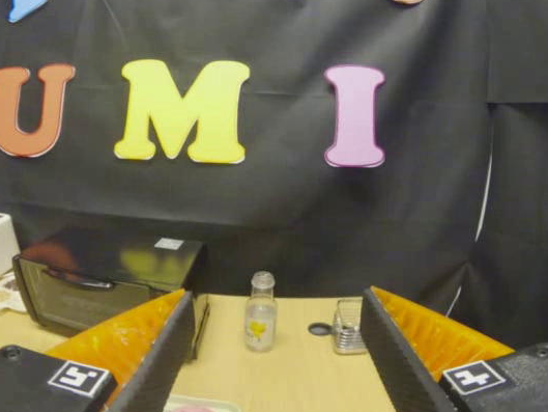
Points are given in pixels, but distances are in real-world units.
how far the spot at pixel <294, 174> from the spot at pixel <142, 199> about 42.2 cm
please estimate depth for the spot at pixel <246, 393> about 48.5 cm
Which has more distance from the camera: the spot at pixel <144, 131> or the spot at pixel <265, 391>? the spot at pixel <144, 131>
how far away is the spot at pixel <294, 174> from the camera in this shot about 85.9 cm
